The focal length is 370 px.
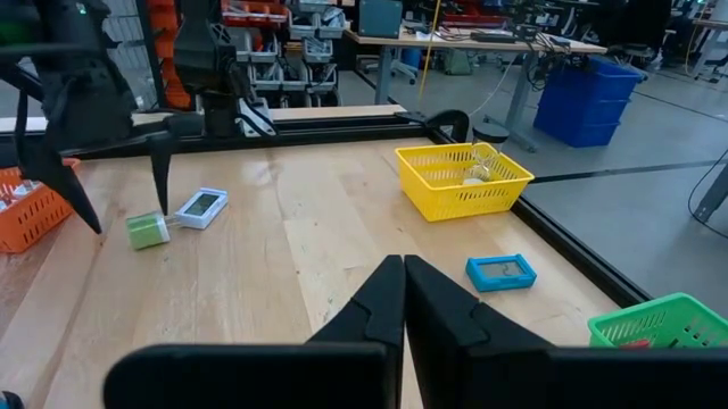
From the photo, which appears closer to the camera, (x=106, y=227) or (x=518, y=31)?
(x=106, y=227)

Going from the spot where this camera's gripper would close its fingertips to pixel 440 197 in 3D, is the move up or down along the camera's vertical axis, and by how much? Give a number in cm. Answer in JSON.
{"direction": "up", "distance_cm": 2.8}

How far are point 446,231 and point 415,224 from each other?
0.038 m

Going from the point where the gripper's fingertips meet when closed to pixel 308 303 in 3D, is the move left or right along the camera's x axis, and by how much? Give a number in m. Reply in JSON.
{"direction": "left", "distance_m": 0.065}

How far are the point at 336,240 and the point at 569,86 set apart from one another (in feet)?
9.320

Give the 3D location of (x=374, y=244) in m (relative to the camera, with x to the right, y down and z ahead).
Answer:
(0.008, 0.045, 0.420)

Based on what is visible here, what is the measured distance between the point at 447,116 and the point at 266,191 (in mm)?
371

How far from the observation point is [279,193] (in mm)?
495

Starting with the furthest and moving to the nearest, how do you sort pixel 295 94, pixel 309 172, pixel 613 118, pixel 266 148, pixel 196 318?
pixel 613 118, pixel 295 94, pixel 266 148, pixel 309 172, pixel 196 318

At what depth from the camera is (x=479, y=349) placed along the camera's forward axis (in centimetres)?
5.6

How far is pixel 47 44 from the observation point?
0.935ft

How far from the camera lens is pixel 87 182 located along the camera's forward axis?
478mm

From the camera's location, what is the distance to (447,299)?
7.5 cm

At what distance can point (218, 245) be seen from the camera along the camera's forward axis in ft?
1.305

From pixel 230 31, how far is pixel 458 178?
1804mm

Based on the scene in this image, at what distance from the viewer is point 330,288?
360 mm

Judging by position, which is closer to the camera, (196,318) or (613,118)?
(196,318)

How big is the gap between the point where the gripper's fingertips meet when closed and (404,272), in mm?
18

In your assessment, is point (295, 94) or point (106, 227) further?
point (295, 94)

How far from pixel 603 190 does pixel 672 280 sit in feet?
2.521

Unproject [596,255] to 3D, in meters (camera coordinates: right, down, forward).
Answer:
(0.250, 0.055, 0.400)

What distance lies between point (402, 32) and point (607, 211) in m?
1.527

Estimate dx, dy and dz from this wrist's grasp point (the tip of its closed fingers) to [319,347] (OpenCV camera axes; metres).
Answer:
(-0.015, -0.005, -0.073)

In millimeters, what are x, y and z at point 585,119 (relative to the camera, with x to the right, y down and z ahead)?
(1545, -604, 2602)

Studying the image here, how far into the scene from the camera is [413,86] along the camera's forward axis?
135.70 inches

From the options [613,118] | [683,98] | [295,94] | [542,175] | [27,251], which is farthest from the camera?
[683,98]

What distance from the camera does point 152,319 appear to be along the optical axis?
1.025ft
